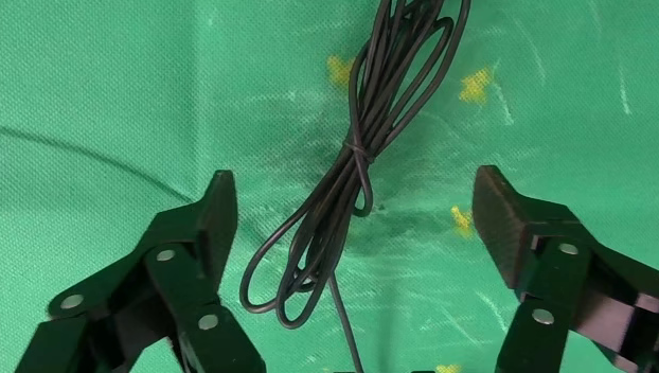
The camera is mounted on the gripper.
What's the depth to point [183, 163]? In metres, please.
0.169
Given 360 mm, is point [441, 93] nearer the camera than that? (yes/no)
yes
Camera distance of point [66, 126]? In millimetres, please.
158
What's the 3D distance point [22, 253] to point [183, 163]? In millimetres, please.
68
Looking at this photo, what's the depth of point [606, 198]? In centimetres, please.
20.2
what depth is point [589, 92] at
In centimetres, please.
18.6
